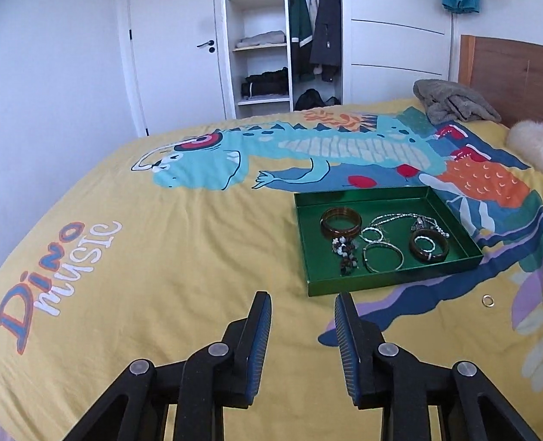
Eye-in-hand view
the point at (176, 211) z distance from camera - 56.4 cm
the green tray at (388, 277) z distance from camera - 34.1 cm
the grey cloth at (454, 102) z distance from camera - 73.1 cm
